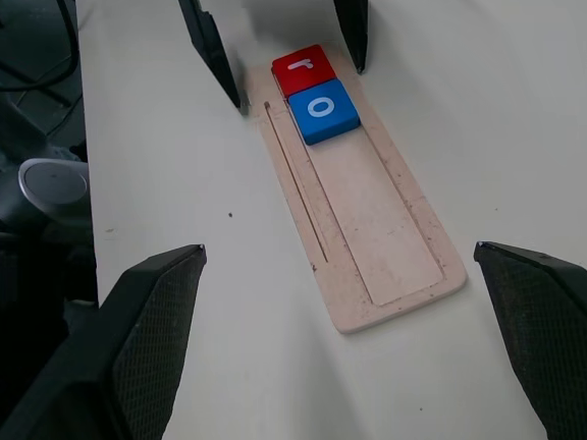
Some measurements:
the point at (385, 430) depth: 147mm
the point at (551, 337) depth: 71mm
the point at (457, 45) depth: 223mm
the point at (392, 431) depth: 146mm
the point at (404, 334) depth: 161mm
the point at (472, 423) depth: 140mm
